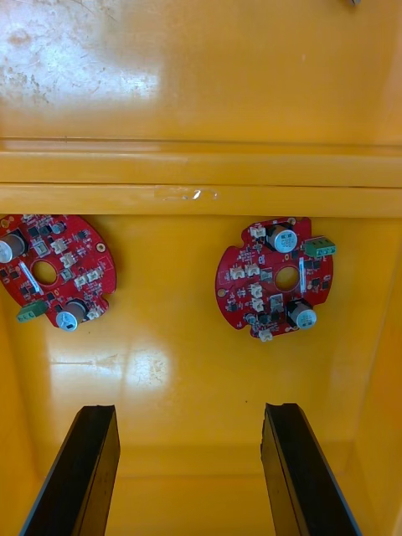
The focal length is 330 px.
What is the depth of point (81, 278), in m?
0.230
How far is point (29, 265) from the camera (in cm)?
23.4
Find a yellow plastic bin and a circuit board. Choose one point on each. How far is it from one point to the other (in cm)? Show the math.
Yellow plastic bin: at (171, 136), depth ≈ 21.3 cm
Circuit board: at (246, 286), depth ≈ 23.4 cm
Difference in the image plane ≈ 11.1 cm
Depth difference = 23.4 − 21.3 = 2.1 cm
Total distance = √(difference in the image plane² + depth difference²) = √(11.1² + 2.1²) = 11.3 cm
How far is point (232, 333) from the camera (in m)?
0.264
